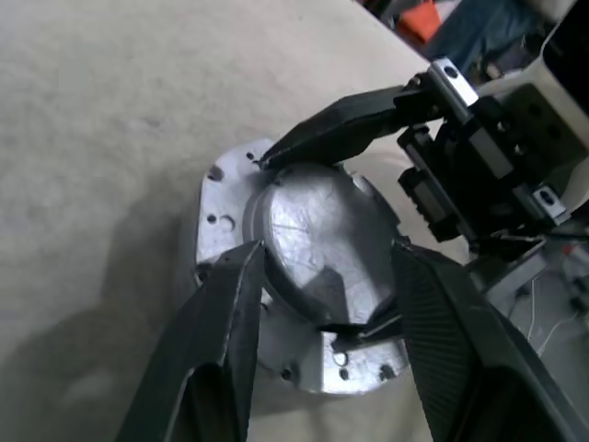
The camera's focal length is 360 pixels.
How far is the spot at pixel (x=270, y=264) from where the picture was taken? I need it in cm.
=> 11.5cm
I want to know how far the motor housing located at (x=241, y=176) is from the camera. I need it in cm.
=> 13.2cm
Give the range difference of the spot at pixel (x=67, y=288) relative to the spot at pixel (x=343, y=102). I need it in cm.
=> -3.4cm
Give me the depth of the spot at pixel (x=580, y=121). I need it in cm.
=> 12.1cm
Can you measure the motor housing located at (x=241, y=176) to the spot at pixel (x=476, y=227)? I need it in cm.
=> 9.0cm
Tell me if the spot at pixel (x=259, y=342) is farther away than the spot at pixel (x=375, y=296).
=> no
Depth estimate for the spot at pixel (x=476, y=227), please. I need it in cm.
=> 13.7cm
